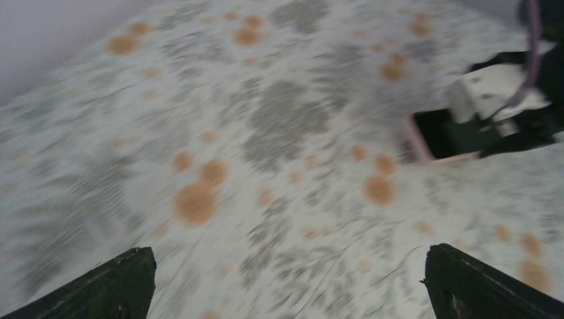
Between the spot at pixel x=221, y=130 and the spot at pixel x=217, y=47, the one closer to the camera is the spot at pixel x=221, y=130.
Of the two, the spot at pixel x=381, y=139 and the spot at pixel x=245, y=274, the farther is the spot at pixel x=381, y=139.
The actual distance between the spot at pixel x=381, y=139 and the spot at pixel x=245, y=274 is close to 25.0 cm.
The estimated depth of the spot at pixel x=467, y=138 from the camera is 33.4 cm.
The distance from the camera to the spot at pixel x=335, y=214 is 33.6 cm.
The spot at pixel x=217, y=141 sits 35.7 cm from the camera.
